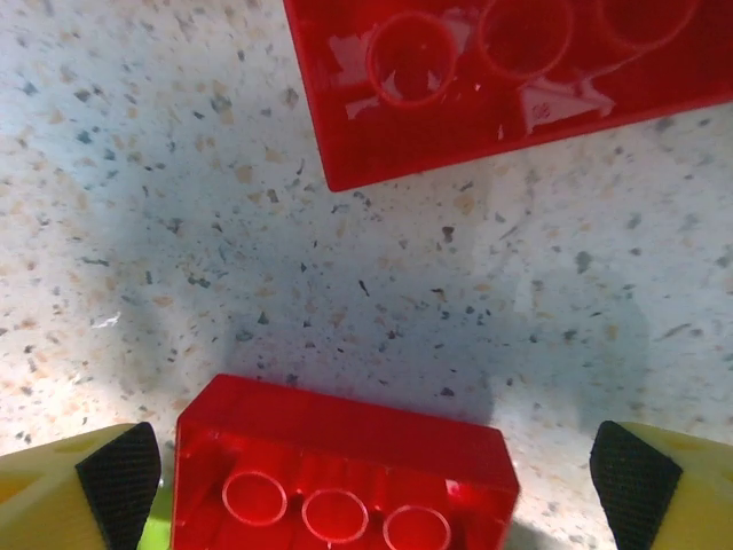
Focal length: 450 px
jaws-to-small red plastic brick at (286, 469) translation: 0.7 inches to the left, 0.0 inches down, 0.2 inches back.
